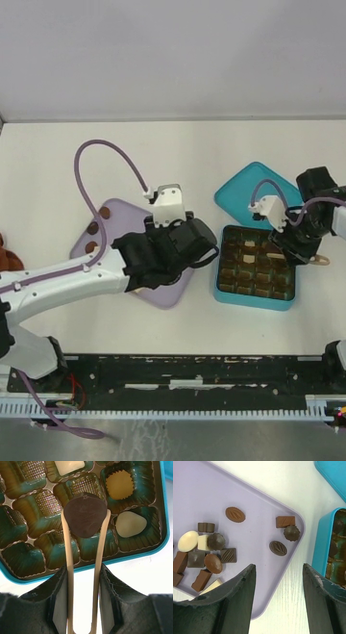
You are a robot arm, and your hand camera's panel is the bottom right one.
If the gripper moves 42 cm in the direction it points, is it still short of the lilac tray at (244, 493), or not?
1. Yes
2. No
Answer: 2
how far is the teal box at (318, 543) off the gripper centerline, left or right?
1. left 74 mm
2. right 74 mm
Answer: 2
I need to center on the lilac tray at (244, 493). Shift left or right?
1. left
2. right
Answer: 1
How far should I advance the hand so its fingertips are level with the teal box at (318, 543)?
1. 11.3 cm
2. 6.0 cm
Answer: 1
